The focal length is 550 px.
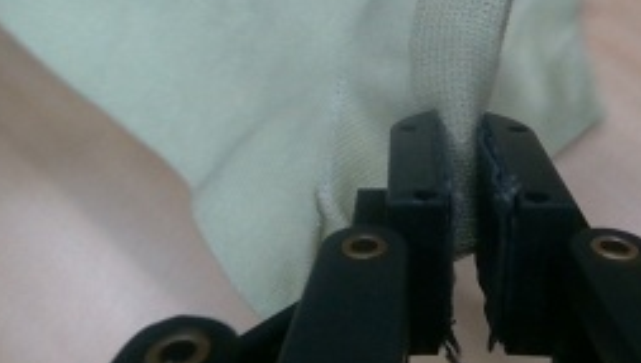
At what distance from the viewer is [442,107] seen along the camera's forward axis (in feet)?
0.313

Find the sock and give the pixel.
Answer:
[183,34]

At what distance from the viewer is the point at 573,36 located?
0.708 feet

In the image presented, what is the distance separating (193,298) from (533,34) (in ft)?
0.550

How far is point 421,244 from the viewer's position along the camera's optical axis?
7.5 centimetres

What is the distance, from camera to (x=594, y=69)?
21.0cm

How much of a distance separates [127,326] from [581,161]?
17.5 cm

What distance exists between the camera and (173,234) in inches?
8.38

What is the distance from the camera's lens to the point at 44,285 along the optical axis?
0.218 metres

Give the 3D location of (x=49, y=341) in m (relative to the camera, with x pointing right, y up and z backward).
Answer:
(-0.093, -0.055, -0.211)

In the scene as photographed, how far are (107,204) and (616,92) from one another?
7.99 inches

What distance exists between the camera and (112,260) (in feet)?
0.706

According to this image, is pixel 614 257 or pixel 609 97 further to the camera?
pixel 609 97

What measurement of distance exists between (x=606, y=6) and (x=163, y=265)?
0.678 ft

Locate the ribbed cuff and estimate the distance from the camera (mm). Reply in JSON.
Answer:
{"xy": [462, 24], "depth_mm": 95}

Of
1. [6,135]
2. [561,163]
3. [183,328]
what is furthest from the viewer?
[6,135]

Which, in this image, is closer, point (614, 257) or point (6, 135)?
point (614, 257)

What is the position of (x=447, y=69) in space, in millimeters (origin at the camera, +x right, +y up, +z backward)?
(23, 20, -95)

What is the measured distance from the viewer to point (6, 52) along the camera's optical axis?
10.05 inches
